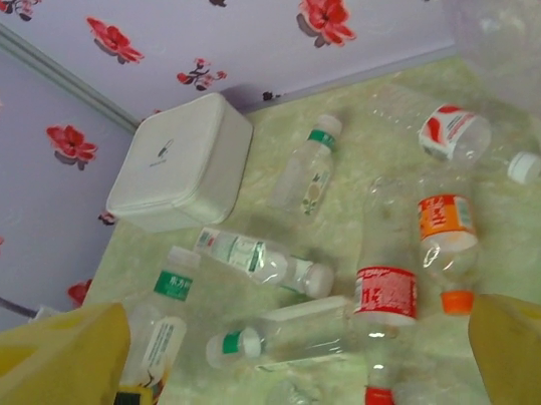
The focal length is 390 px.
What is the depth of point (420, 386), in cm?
37.8
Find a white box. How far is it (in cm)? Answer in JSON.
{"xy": [178, 181], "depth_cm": 63.5}
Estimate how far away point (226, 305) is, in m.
0.57
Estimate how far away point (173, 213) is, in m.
0.65
